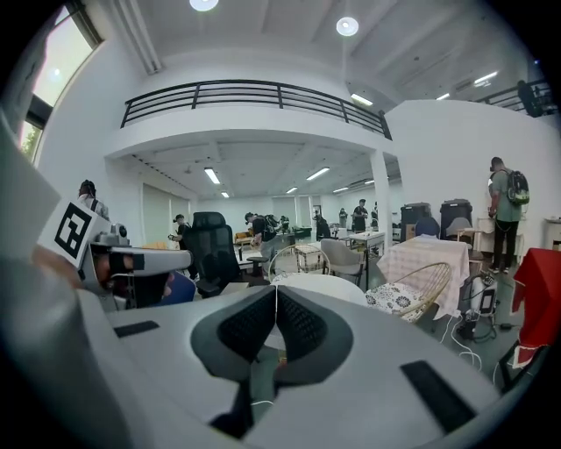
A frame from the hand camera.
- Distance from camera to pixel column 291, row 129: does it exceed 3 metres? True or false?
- false
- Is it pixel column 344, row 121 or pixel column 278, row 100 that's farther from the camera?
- pixel column 344, row 121
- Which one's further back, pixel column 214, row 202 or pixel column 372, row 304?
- pixel column 214, row 202
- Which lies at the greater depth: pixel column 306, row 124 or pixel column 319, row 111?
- pixel column 319, row 111
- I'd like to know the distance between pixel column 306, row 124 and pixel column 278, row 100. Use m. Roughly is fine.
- 0.8 metres
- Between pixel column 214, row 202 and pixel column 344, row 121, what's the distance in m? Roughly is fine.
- 5.3 metres
